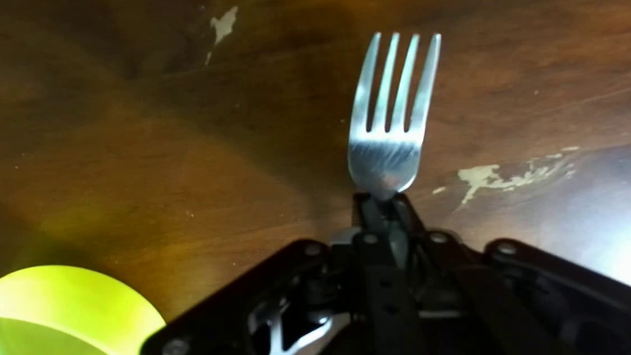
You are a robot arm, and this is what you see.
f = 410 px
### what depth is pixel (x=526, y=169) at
Close to 0.173 metres.

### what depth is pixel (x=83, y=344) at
Close to 0.212 metres.

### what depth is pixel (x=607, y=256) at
Close to 0.191 metres.

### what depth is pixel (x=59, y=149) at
Close to 0.170 metres.

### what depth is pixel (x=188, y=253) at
Close to 0.192 metres.

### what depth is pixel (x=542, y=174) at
Close to 0.174 metres.

